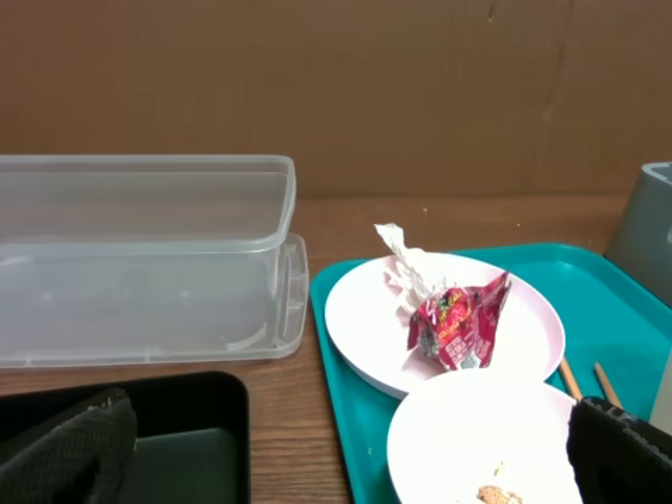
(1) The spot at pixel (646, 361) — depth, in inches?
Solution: around 13.4 in
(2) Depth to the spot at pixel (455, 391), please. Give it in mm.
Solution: around 266 mm
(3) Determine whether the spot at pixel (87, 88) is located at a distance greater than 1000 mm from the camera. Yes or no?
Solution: no
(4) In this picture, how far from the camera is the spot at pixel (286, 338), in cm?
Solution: around 35.9 cm
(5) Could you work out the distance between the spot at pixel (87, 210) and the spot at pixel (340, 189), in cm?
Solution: around 30.0 cm
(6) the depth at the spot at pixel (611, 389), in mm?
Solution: around 312 mm
